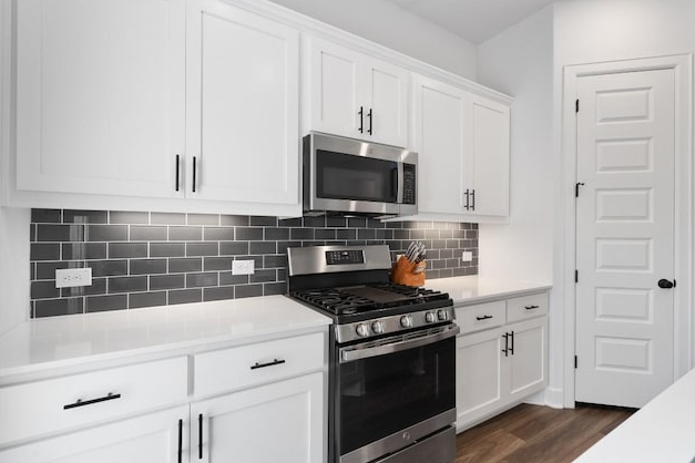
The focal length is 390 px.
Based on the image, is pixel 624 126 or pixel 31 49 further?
pixel 624 126

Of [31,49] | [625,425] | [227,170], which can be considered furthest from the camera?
[227,170]

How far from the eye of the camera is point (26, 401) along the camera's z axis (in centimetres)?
114

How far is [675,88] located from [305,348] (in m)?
3.10

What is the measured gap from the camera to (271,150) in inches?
76.0

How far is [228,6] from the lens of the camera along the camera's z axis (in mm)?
1799

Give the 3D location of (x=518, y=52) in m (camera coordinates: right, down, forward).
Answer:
(1.43, -1.49, 3.23)

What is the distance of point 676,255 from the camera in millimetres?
2703

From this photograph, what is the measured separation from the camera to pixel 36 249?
164 centimetres

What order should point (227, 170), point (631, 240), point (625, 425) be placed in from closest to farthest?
point (625, 425) → point (227, 170) → point (631, 240)

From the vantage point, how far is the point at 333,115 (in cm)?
213

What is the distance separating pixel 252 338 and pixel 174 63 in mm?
1208

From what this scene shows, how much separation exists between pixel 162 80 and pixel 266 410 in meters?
1.44

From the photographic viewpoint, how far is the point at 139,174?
1601 millimetres

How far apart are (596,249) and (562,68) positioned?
1.41 meters

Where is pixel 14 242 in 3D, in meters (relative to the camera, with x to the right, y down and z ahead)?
(-1.28, 0.04, 1.50)

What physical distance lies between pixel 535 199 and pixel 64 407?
314 centimetres

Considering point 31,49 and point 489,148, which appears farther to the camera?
point 489,148

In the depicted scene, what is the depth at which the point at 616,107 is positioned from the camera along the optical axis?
9.37 feet

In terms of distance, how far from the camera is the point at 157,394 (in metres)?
1.34

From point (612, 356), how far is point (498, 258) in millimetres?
1066

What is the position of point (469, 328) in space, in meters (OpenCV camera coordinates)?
(0.75, 0.60, 2.39)

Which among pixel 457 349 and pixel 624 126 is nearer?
pixel 457 349
